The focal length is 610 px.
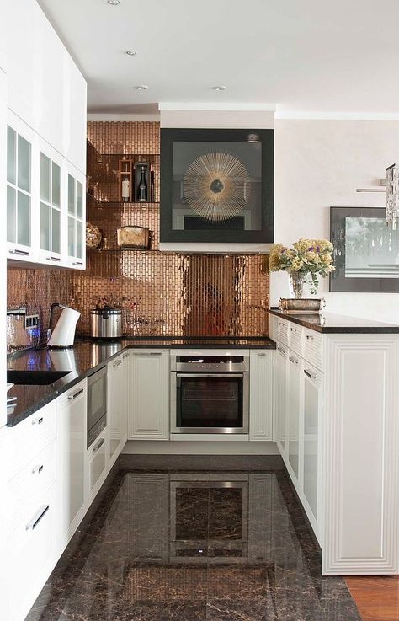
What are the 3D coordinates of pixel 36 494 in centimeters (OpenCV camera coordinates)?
(-62, 70, 231)

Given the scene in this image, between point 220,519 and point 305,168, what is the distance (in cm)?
300

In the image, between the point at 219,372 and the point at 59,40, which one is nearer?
the point at 59,40

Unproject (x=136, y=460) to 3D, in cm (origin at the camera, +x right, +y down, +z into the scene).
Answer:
(-48, 114, 465)

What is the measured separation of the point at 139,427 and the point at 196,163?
6.97 ft

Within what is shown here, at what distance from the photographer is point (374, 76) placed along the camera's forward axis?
4.15 m

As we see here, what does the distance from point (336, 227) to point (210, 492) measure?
8.12 feet

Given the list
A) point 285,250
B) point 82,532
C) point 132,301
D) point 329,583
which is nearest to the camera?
point 329,583

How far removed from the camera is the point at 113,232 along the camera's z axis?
206 inches

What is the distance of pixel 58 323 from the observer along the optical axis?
421cm

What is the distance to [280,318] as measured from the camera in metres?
4.40

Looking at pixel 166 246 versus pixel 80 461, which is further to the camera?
pixel 166 246

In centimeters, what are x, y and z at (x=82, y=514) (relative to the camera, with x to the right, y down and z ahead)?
(-60, 105, 313)

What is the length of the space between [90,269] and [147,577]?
3.03 m

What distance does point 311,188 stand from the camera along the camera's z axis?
513 centimetres

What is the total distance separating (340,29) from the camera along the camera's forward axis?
339cm

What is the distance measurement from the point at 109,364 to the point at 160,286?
4.96ft

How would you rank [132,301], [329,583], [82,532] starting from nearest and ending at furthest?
[329,583], [82,532], [132,301]

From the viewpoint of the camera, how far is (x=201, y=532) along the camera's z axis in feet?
10.8

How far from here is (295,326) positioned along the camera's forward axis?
12.1 ft

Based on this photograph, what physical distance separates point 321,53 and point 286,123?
4.47 ft

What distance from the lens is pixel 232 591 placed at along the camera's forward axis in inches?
105
